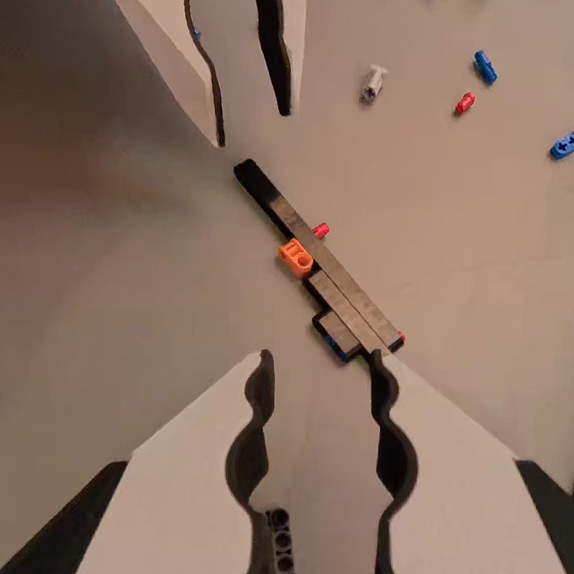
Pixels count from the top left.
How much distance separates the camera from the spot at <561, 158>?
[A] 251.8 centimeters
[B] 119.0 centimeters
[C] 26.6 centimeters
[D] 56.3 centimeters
[C]
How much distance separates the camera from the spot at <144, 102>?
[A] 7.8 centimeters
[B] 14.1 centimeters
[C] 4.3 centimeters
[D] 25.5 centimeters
[D]
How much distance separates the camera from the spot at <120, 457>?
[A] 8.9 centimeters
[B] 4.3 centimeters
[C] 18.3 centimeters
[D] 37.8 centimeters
[C]
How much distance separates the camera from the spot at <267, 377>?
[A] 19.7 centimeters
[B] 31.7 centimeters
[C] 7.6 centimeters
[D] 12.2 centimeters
[D]
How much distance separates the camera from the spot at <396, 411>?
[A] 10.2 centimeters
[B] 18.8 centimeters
[A]
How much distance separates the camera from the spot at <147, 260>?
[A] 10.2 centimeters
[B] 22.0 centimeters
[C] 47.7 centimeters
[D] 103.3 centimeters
[B]
